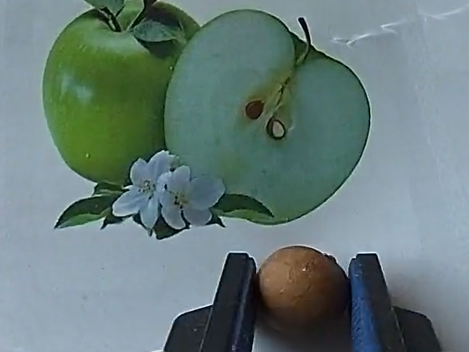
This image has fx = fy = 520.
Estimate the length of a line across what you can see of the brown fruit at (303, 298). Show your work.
Physical size ~ 2.0 cm
Endpoints: (303, 245), (303, 329)
Apparent size = 329 - 245 = 84 px
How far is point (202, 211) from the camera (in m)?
0.129
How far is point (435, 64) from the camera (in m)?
0.154
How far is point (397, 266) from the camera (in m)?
0.130
